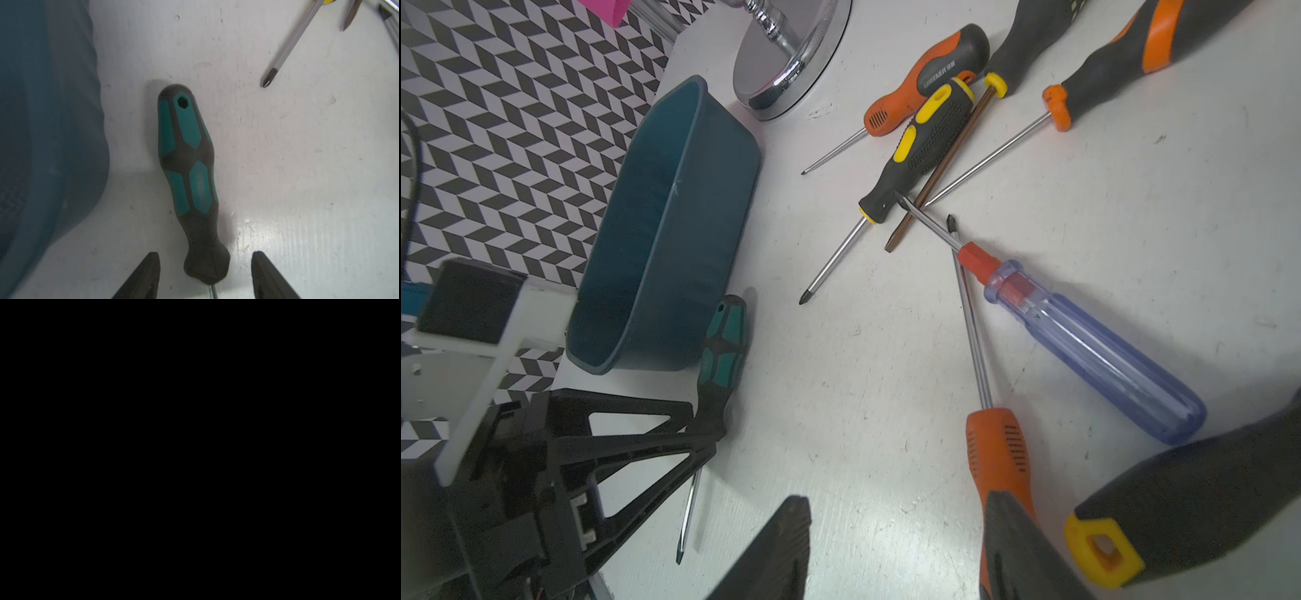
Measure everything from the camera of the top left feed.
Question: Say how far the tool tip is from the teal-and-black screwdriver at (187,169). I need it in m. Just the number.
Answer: 0.048

